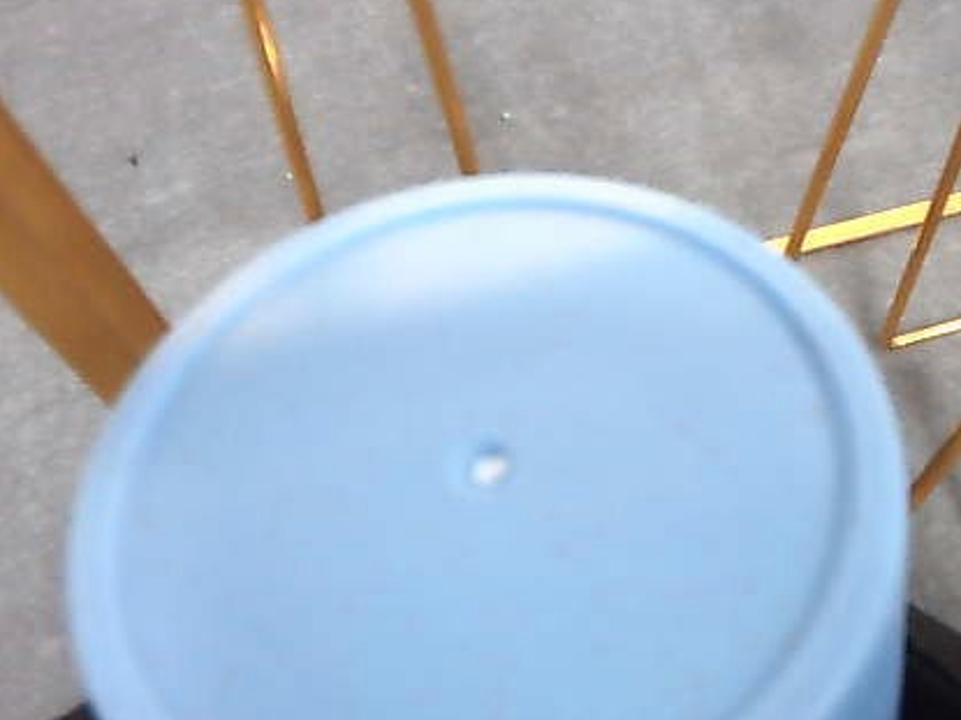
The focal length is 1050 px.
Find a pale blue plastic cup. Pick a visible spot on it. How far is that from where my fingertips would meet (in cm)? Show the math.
Where the fingertips would meet: at (570, 623), depth ≈ 13.3 cm
Pale blue plastic cup: at (489, 538), depth ≈ 7.4 cm
Ahead = object depth − fingertip depth = 7.4 − 13.3 = -5.9 cm
Right of the fingertips ≈ -0.6 cm
Down from the fingertips ≈ -1.8 cm
Total distance = √(ahead² + right² + down²) = √((-5.9)² + (-0.6)² + (-1.8)²) = 6.2 cm
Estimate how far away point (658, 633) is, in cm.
6.9
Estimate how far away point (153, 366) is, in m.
0.085
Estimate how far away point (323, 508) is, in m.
0.076
